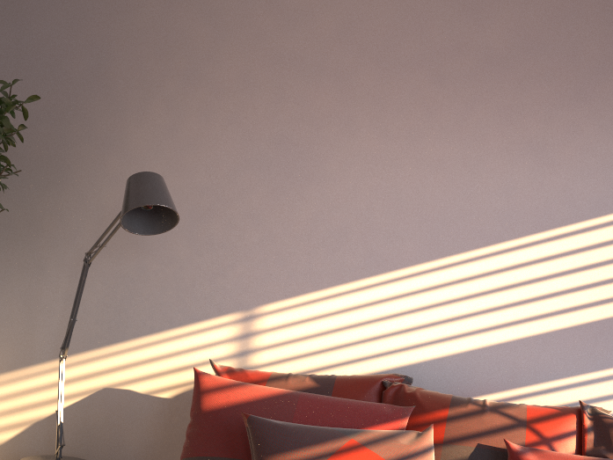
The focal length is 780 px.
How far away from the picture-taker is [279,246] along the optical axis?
3116 mm

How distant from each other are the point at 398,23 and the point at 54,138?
1.58 meters

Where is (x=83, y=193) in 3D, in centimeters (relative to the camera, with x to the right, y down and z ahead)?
(-96, -16, 343)

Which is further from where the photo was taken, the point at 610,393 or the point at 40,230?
the point at 40,230

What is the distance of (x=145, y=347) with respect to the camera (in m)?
3.25

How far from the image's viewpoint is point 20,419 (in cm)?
339

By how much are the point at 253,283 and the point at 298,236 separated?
26 centimetres

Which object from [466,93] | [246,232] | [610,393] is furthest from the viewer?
[246,232]

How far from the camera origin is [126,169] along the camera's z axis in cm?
338

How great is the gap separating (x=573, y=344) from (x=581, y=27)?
3.76 ft

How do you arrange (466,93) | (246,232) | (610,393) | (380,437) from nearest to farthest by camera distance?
1. (380,437)
2. (610,393)
3. (466,93)
4. (246,232)

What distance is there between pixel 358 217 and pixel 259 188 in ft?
1.41

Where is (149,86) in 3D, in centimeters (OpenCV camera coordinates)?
(-67, -60, 340)

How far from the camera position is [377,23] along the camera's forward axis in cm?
311

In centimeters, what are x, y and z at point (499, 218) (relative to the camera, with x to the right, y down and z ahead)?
(71, -4, 286)

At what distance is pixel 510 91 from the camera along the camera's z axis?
2.91 m

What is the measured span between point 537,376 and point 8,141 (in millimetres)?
2165

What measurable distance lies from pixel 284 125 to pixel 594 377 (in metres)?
1.53

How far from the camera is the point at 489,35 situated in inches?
117

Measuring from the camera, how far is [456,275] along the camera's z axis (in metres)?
2.88

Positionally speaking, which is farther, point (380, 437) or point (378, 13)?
point (378, 13)

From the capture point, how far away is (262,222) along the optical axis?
315 centimetres

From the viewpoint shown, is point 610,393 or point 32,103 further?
point 32,103
